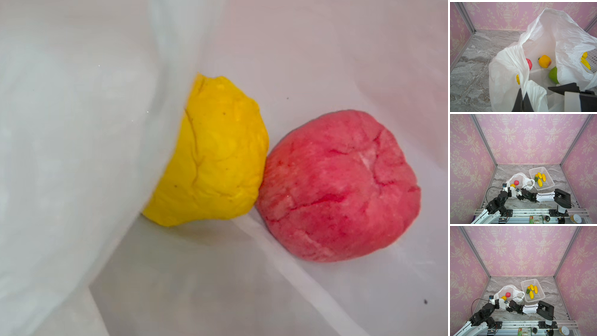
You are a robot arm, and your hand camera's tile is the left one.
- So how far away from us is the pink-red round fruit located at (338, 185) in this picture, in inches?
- It's roughly 8.3 inches from the lens.
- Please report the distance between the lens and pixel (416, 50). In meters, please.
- Approximately 0.408 meters.
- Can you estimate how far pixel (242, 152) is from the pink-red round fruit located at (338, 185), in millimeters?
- Close to 48 millimeters.
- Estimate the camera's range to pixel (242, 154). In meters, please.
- 0.197 meters from the camera.
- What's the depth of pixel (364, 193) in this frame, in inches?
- Maybe 8.4 inches.
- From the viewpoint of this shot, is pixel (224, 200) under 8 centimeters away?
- no
